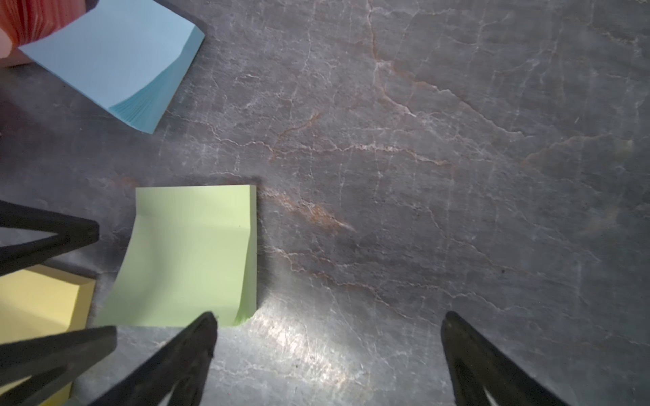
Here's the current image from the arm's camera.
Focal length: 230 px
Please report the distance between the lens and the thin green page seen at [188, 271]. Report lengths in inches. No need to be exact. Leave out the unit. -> 5
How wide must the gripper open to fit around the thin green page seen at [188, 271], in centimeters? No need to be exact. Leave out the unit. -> 9
